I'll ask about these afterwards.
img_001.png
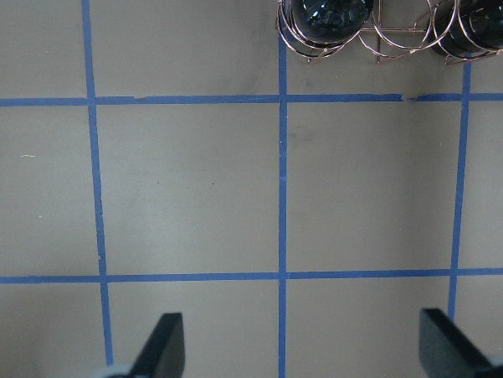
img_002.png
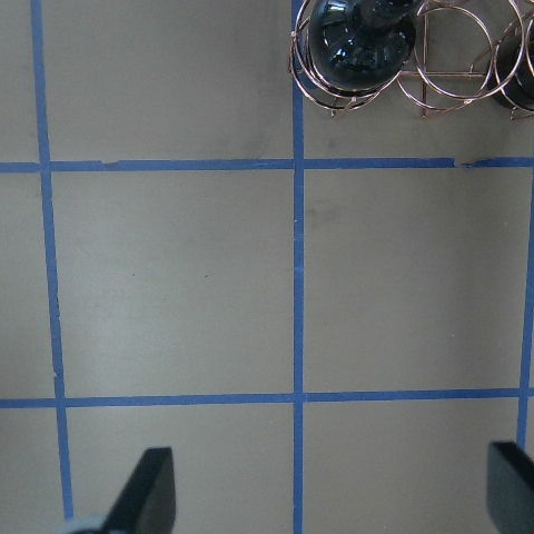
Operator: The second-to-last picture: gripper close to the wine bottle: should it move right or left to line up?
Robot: Right.
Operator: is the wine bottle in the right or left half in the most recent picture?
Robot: Right.
